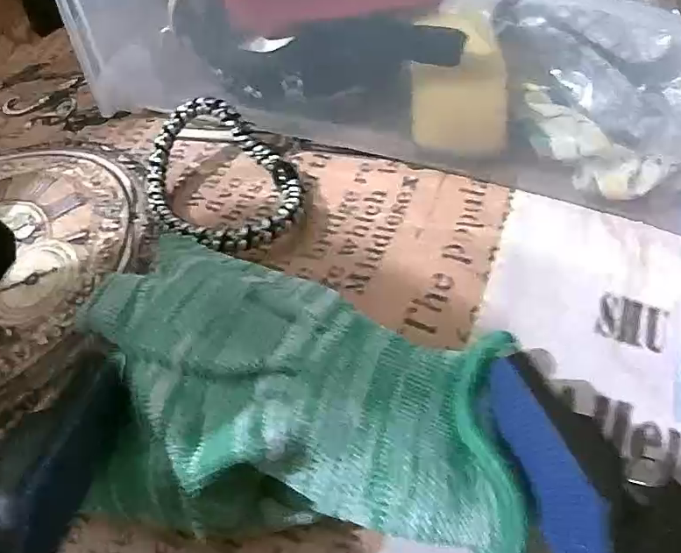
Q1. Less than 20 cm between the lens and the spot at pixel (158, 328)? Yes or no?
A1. yes

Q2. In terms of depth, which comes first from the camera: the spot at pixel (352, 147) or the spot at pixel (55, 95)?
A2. spot at pixel (352, 147)

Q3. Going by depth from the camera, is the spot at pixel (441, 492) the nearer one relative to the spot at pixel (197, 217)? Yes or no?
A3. yes

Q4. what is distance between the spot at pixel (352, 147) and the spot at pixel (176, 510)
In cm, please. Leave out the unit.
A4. 13.3

